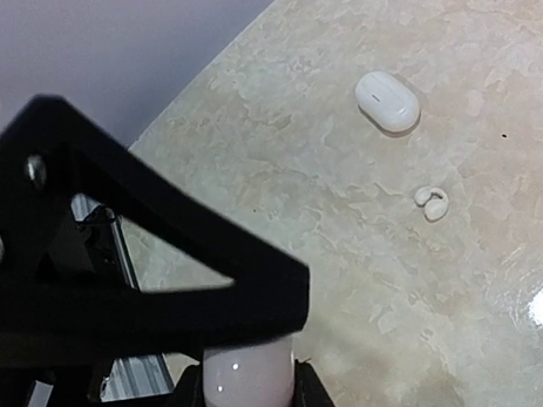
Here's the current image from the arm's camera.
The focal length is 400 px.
Question: Is the spot at pixel [426, 126] farther from the camera than the spot at pixel [312, 103]? Format: JSON
Answer: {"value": false}

Question: Does the spot at pixel [370, 219] lie beyond 10 cm of the camera? Format: JSON
Answer: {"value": true}

Question: Distance of the spot at pixel [19, 61] from the lens in centimetres? Format: JSON
Answer: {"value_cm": 42.9}

Question: I want to know how far the spot at pixel [469, 347] is from the camera. Measure in centimetres. Format: JSON
Answer: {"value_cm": 23.7}

Question: The spot at pixel [90, 293] or the spot at pixel [377, 201]: which one is nearer the camera? Format: JSON
Answer: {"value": "spot at pixel [90, 293]"}

Question: Work out how far the spot at pixel [426, 126] is from the spot at pixel [19, 61]. Measure in centimetres. Format: JSON
Answer: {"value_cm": 49.0}

Question: How far off is the spot at pixel [370, 219] from the spot at pixel [90, 293] in centimetres? Format: JSON
Answer: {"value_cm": 26.8}

